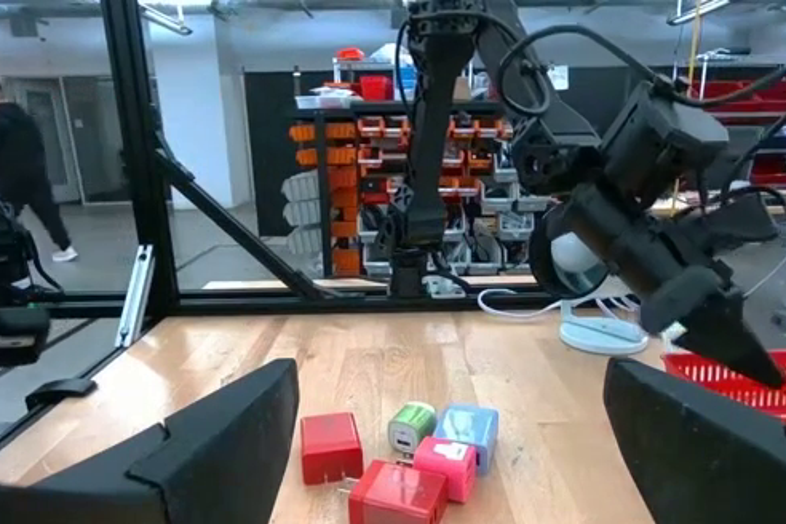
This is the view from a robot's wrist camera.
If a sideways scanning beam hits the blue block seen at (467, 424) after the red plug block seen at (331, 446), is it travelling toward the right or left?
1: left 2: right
2
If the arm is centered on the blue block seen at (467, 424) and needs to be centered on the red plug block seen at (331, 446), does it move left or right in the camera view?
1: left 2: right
1
